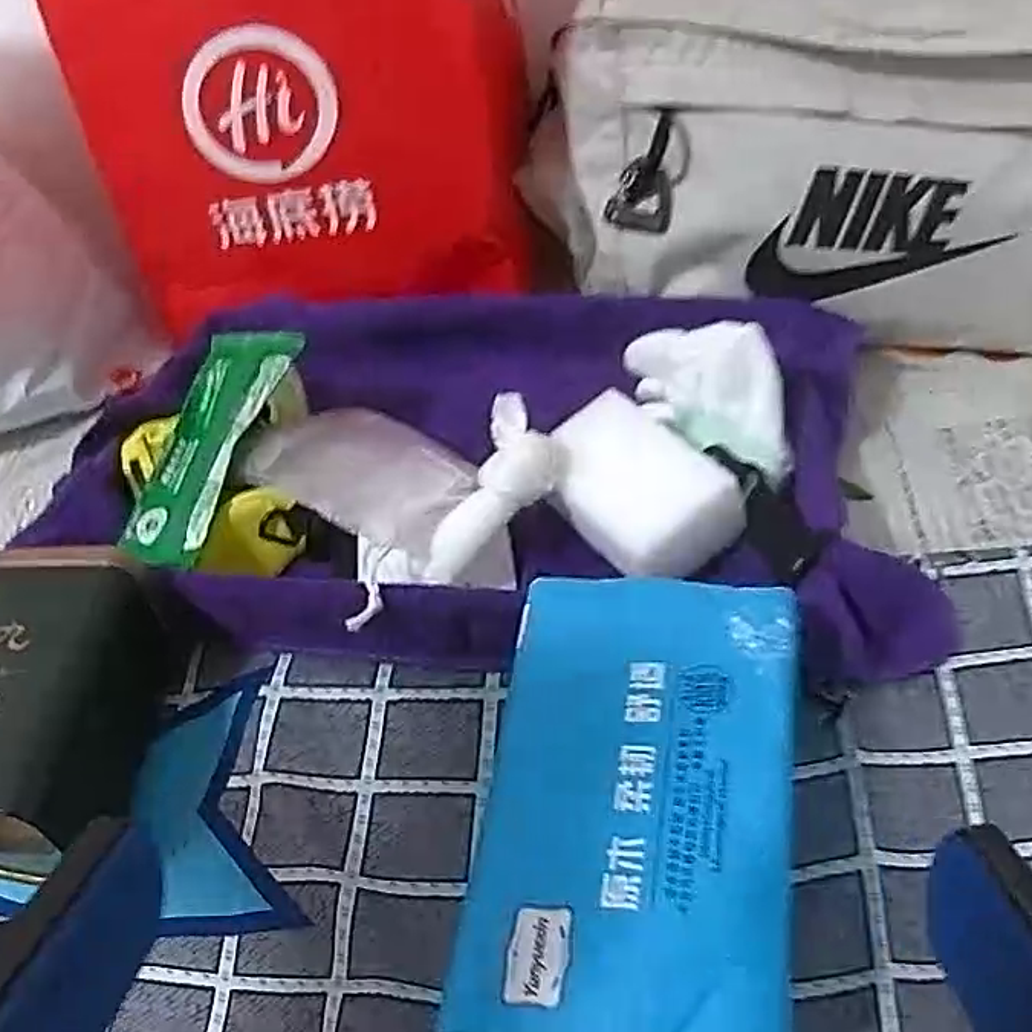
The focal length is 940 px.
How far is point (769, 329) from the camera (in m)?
0.45
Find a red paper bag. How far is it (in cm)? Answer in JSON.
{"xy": [292, 64], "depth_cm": 40.5}
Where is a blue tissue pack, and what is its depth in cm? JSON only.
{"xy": [623, 921], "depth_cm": 22.5}
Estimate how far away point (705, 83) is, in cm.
41.7
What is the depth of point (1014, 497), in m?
0.40
